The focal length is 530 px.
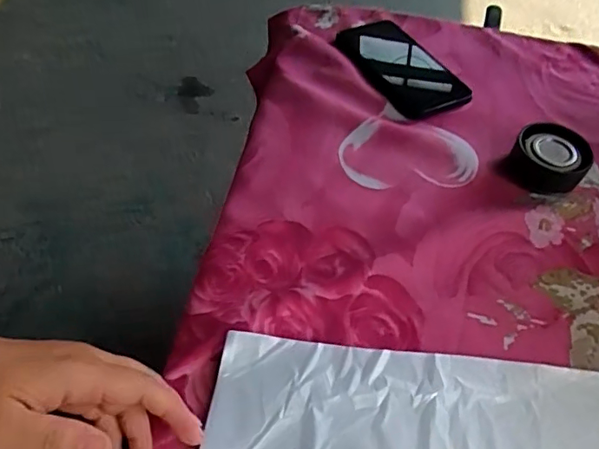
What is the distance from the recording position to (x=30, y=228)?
1.11m

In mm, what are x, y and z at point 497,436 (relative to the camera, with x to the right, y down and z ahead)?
(130, 139, 345)

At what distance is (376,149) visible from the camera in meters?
0.50

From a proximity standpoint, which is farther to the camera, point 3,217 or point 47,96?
point 47,96

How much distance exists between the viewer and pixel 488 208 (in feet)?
1.51

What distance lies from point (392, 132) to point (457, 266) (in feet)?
0.52

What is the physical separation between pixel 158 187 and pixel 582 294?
93.7cm

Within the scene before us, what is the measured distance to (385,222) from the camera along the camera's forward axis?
1.469 feet

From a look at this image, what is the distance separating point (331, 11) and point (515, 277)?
15.21 inches

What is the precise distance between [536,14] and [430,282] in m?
1.60

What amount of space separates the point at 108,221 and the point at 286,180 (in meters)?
0.77

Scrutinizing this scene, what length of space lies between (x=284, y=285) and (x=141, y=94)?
108.8 cm

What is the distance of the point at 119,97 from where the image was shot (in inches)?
52.01

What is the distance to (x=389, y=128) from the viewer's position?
1.701 feet

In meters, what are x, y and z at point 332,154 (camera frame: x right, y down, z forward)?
(0.031, -0.066, 0.500)

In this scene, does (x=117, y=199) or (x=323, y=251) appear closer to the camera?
(x=323, y=251)

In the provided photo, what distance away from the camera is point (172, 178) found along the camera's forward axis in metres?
1.24

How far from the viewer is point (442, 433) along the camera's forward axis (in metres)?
0.34

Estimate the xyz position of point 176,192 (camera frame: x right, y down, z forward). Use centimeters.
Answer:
(-26.7, -6.9, 117.0)

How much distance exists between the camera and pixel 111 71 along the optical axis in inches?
53.38

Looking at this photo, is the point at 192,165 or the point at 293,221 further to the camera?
the point at 192,165

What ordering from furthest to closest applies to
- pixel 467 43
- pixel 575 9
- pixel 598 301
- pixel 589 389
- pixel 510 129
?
pixel 575 9, pixel 467 43, pixel 510 129, pixel 598 301, pixel 589 389

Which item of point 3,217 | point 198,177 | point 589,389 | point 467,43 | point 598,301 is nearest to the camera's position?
point 589,389
